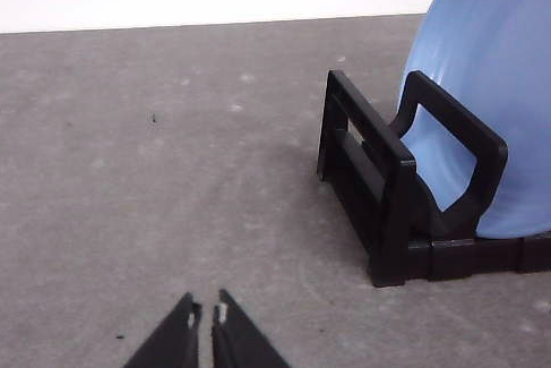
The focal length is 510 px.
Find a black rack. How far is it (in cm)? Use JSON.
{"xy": [413, 240], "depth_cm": 27.8}
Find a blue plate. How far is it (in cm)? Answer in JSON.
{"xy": [483, 42], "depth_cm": 33.9}
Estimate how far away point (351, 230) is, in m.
0.324
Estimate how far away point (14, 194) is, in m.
0.372
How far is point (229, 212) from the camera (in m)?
0.344
